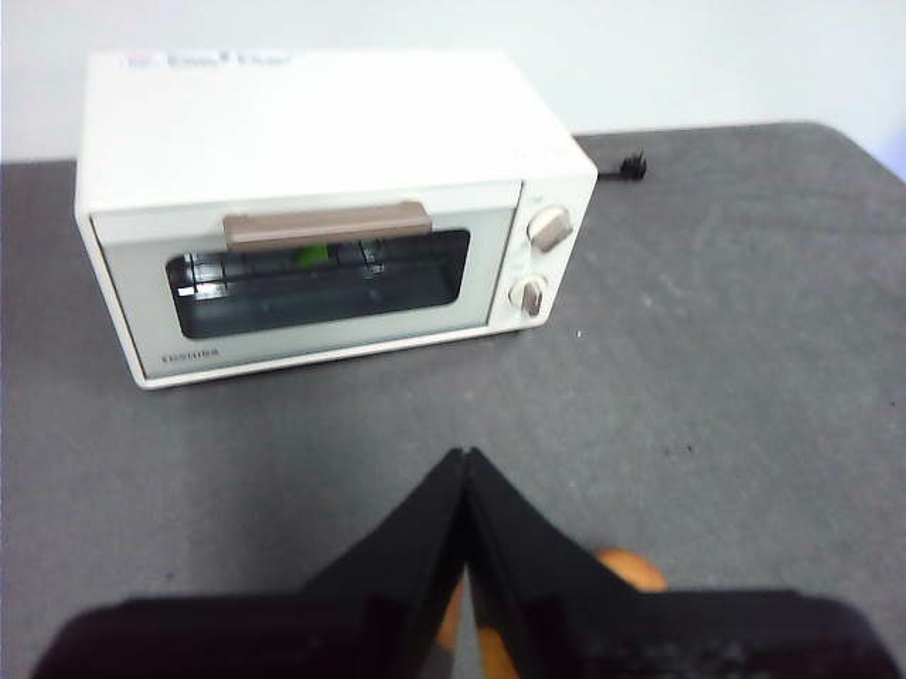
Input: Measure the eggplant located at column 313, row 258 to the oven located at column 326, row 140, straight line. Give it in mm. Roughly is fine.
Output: About 87 mm, straight-line.
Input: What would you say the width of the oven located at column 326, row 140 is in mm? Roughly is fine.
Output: Approximately 359 mm.
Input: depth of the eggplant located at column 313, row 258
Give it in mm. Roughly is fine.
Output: The camera is 490 mm from the eggplant located at column 313, row 258.
